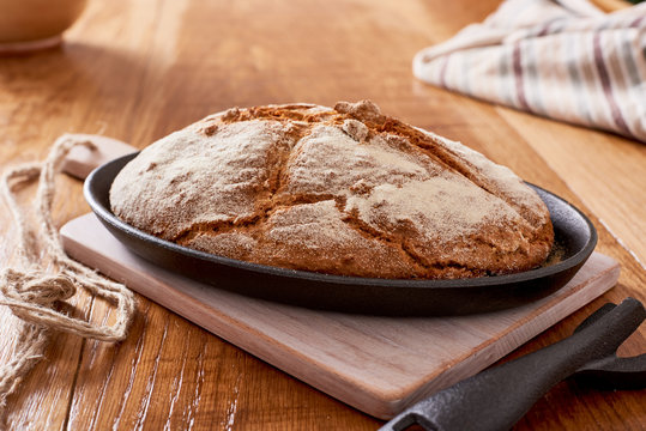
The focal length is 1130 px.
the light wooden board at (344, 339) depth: 60 cm.
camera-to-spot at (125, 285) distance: 68 cm.
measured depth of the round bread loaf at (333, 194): 62 cm.
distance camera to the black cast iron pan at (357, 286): 59 cm.
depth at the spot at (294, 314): 62 cm.
